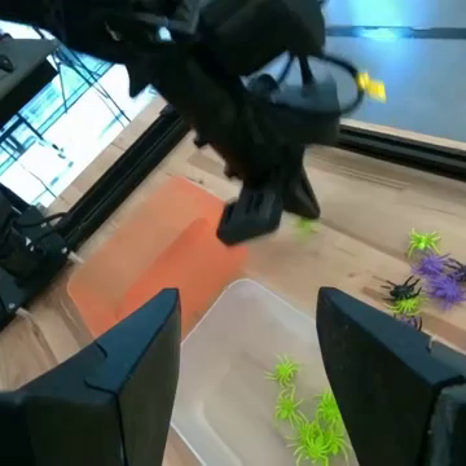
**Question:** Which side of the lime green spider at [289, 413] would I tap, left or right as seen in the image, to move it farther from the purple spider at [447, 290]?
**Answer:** Right.

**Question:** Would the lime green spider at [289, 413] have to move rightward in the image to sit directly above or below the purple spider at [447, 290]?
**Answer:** Yes.

